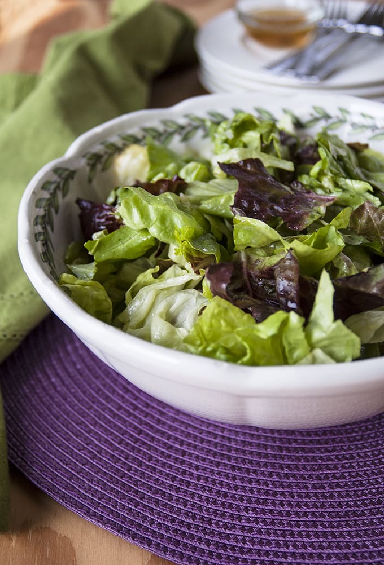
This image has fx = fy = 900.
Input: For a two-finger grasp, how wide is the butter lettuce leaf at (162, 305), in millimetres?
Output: Close to 51 millimetres.
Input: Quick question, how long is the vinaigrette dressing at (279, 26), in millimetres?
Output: I make the vinaigrette dressing at (279, 26) about 65 millimetres.
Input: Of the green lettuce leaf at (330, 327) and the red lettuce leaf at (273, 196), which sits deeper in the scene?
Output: It's the red lettuce leaf.
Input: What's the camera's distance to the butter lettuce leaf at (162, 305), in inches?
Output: Close to 19.3 inches.
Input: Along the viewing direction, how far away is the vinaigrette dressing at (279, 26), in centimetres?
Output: Depth: 81.5 centimetres.
